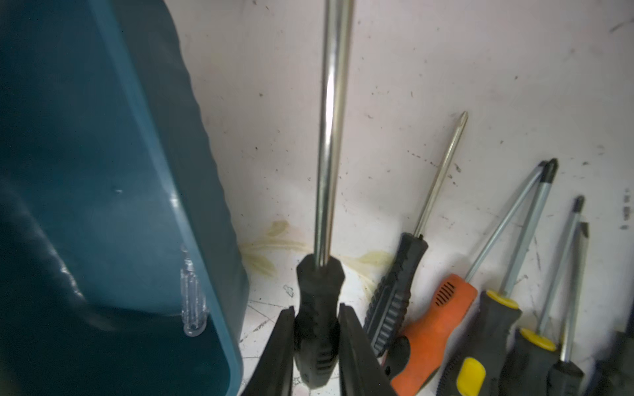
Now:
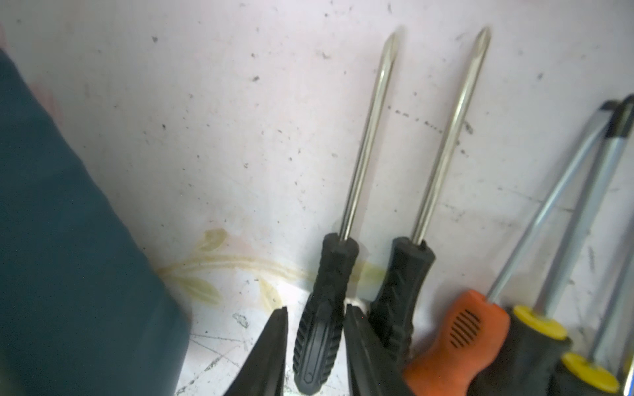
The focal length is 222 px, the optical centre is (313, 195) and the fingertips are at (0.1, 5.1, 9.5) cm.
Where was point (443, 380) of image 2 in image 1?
[428, 328]
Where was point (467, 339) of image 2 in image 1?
[445, 300]
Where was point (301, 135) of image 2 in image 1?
[349, 163]
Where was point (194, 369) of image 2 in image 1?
[246, 328]
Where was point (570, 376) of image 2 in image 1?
[522, 340]
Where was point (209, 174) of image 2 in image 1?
[282, 182]
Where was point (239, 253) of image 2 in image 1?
[295, 239]
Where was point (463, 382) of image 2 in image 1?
[442, 331]
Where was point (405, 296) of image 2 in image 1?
[406, 270]
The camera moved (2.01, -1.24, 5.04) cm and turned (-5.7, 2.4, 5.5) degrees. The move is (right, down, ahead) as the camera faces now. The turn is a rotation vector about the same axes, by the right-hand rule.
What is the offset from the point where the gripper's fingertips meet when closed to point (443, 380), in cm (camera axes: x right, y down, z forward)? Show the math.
In image 1: (428, 328)
Lens distortion: small
With the camera's turn undone = (428, 328) rotated by (5.7, -2.4, -5.5) degrees = (421, 287)
Disparity in y = 287 - 380 = -93 px
Pixels from centre = 287 - 195 = 92 px
Depth = (focal length · move down - pixels from centre · move ahead) / disparity = (222 · (-1.24) - 92 · 5.04) / (-93) = (-275.28 - 463.68) / (-93) = -738.96 / (-93) = 7.9 cm
Right of the camera ≈ 4.7 cm
Down from the camera ≈ 6.2 cm
Offset = (right, down, depth) - fingertips = (4.7, 6.2, 7.9) - (0.1, 5.1, 9.5) = (4.6, 1.1, -1.6) cm
Would closing now pinch that exact spot? maybe
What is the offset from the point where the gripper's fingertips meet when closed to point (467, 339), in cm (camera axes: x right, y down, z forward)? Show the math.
In image 1: (445, 300)
Lens distortion: small
With the camera's turn undone = (445, 300) rotated by (5.7, -2.4, -5.5) degrees = (436, 260)
Disparity in y = 260 - 339 = -79 px
Pixels from centre = 260 - 195 = 65 px
Depth = (focal length · move down - pixels from centre · move ahead) / disparity = (222 · (-1.24) - 65 · 5.04) / (-79) = (-275.28 - 327.6) / (-79) = -602.88 / (-79) = 7.6 cm
Right of the camera ≈ 5.3 cm
Down from the camera ≈ 4.7 cm
Offset = (right, down, depth) - fingertips = (5.3, 4.7, 7.6) - (0.1, 5.1, 9.5) = (5.2, -0.4, -1.9) cm
Would closing now pinch that exact spot? no
